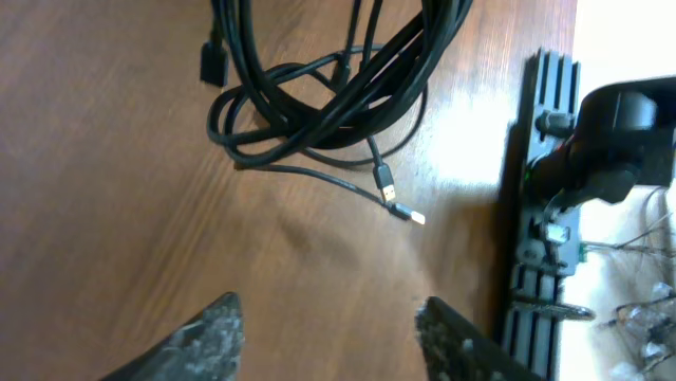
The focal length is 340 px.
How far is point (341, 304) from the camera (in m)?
0.354
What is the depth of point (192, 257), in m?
0.351
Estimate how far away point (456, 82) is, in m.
0.456
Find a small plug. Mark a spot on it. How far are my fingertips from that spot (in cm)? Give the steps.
Where the fingertips would meet: pixel (335, 312), depth ≈ 9.5 cm
Small plug: pixel (381, 170), depth ≈ 40.3 cm
Ahead = object depth - fingertip depth = 40.3 - 9.5 = 30.8 cm
Right of the fingertips ≈ 5.2 cm
Down from the fingertips ≈ -5.7 cm
Distance = √(ahead² + right² + down²) = √(30.8² + 5.2² + (-5.7)²) = 31.8 cm
